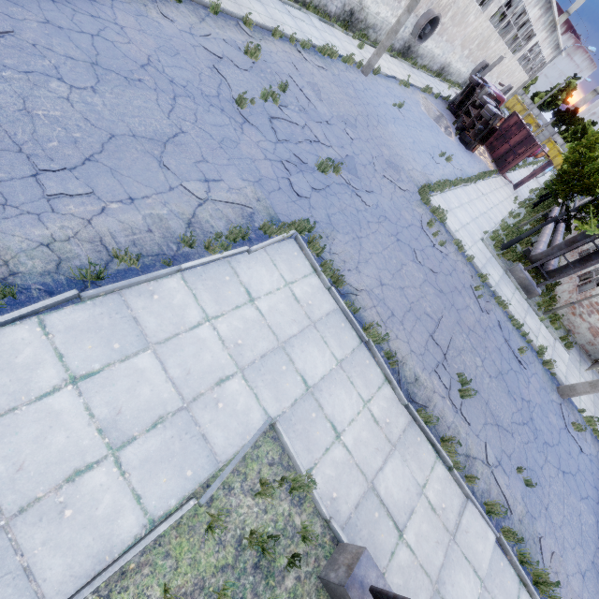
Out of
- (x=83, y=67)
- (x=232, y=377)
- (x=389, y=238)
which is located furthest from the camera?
(x=389, y=238)

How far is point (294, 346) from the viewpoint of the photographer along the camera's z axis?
5867 mm

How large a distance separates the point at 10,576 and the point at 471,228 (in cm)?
1795

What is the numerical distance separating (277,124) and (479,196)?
1565cm

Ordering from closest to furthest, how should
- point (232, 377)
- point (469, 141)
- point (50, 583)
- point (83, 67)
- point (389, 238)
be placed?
point (50, 583)
point (232, 377)
point (83, 67)
point (389, 238)
point (469, 141)

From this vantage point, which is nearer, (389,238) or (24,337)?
(24,337)

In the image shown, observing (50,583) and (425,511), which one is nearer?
(50,583)

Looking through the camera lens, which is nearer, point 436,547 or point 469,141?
point 436,547

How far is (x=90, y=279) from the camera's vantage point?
4.36 meters

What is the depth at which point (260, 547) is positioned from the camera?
3.81 metres

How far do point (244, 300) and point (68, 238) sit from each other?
9.39 feet

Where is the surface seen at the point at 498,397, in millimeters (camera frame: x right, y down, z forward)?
(6158, 3028, 9273)

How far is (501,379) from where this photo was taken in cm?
988

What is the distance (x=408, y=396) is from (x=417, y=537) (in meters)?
2.63

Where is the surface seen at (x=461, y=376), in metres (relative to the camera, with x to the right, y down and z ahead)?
(4.56, 2.17, 8.41)

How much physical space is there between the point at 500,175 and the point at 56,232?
31393 millimetres

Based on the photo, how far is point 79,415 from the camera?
365cm

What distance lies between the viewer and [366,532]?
4.99 meters

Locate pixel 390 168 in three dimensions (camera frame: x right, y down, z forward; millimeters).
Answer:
(3911, -5636, 12836)

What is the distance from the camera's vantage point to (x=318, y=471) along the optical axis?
501 cm

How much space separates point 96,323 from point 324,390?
395cm

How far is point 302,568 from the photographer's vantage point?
4234mm

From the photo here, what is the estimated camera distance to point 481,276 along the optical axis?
506 inches
